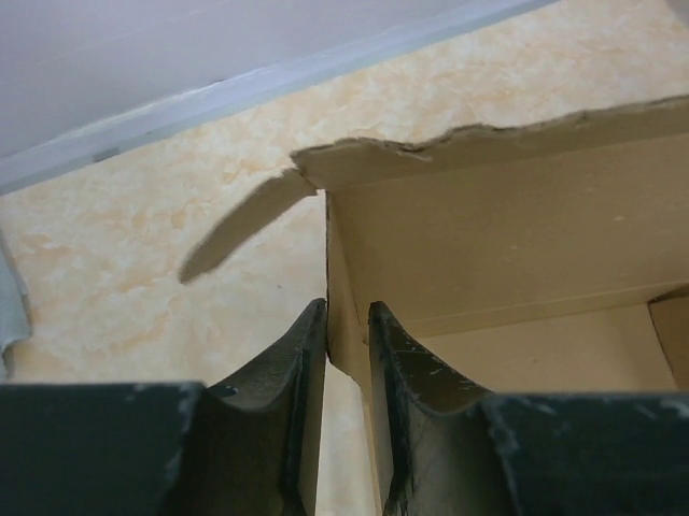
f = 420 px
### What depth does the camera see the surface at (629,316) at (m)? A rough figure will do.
0.37

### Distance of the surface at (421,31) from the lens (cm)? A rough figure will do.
45

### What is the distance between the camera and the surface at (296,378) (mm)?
84

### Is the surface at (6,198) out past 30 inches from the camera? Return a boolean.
false

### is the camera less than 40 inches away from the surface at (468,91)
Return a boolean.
true

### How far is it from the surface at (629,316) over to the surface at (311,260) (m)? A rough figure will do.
0.29

